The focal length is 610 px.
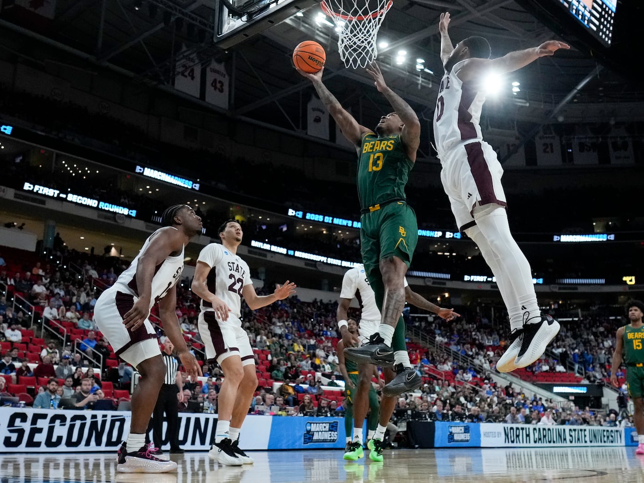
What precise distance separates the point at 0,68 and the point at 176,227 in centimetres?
2631

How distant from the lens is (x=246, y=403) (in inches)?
237

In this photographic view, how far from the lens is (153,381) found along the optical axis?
460 cm

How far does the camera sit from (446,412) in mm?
16298

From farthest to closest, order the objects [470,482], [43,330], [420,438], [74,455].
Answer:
[43,330] > [420,438] > [74,455] > [470,482]

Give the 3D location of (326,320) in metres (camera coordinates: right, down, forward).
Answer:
(0.19, 3.65, 28.34)

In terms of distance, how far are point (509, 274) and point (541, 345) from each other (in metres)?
0.49

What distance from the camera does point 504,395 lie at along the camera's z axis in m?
22.5

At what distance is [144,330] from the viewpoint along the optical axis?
466 cm

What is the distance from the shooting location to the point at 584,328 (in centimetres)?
3390

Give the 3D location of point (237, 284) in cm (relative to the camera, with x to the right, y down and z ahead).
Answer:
(-89, 45, 644)

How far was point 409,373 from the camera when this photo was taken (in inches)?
174

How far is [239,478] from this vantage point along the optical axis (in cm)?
374

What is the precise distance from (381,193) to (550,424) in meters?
14.4

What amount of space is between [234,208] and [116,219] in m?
8.13

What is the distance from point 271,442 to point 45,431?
12.0ft

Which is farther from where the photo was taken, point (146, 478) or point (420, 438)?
point (420, 438)

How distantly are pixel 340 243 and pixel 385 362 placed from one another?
3068 centimetres

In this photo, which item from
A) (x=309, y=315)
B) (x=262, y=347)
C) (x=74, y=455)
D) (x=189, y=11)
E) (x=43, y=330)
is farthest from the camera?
(x=309, y=315)

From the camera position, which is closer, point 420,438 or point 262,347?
point 420,438

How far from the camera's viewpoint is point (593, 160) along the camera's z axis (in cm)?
3791

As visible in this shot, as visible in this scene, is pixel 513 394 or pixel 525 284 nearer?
pixel 525 284

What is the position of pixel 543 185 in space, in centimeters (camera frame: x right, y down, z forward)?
(1470, -372, 4036)
